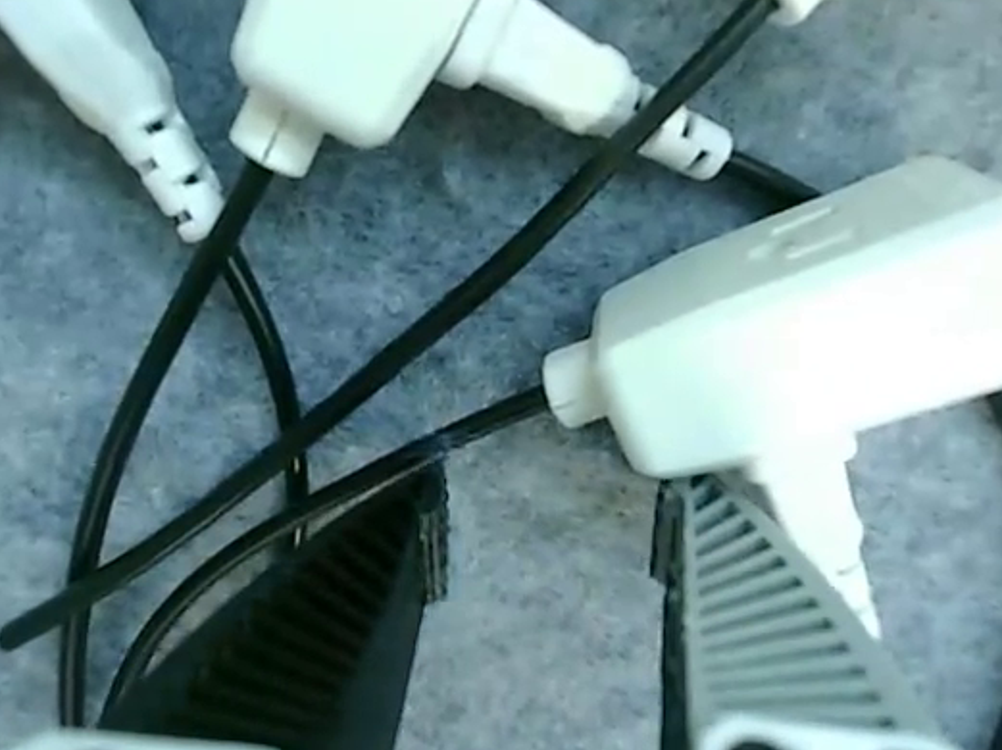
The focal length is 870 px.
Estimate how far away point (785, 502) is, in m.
0.105
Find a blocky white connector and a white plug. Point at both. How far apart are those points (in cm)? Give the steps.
Blocky white connector: pixel (891, 299), depth ≈ 9.0 cm
White plug: pixel (352, 24), depth ≈ 8.8 cm
Offset across the image ≈ 6.2 cm
Depth offset = 9.0 − 8.8 = 0.2 cm
Straight-line distance = √(offset across the image² + depth offset²) = √(6.2² + 0.2²) = 6.2 cm
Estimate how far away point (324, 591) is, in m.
0.101
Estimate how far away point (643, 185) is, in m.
0.121
